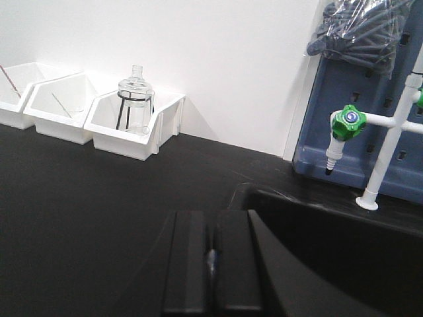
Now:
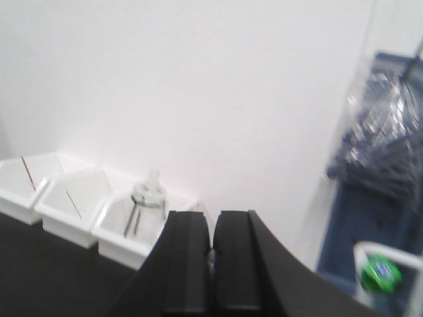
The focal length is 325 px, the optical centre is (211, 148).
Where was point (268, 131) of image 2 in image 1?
[248, 14]
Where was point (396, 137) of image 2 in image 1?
[374, 4]
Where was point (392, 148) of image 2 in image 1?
[370, 17]
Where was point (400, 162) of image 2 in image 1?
[377, 30]
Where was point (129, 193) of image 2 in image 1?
[116, 91]
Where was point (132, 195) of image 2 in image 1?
[118, 92]
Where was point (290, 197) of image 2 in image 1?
[273, 82]
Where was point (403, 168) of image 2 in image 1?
[381, 37]
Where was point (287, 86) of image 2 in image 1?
out of view
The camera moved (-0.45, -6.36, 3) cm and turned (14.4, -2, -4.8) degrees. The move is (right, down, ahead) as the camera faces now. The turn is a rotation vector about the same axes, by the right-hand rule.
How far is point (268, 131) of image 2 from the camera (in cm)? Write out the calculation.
In image 1: (248, 14)
Lens distortion: small
Corrected for the turn = (248, 14) rotated by (-14.4, 2, 4.8) degrees = (264, 106)
Shift in y = 106 - 131 = -25 px
Pixels from centre = 106 - 148 = -42 px
Depth = (focal length × move down - pixels from centre × move ahead) / shift = (325 × (-6.36) - (-42) × 3) / (-25) = (-2067 - (-126)) / (-25) = -1941 / (-25) = 77.6 cm
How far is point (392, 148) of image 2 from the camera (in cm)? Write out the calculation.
In image 1: (370, 17)
Lens distortion: small
Corrected for the turn = (370, 17) rotated by (-14.4, 2, 4.8) degrees = (381, 117)
Shift in y = 117 - 148 = -31 px
Pixels from centre = 117 - 148 = -31 px
Depth = (focal length × move down - pixels from centre × move ahead) / shift = (325 × (-6.36) - (-31) × 3) / (-31) = (-2067 - (-93)) / (-31) = -1974 / (-31) = 63.7 cm
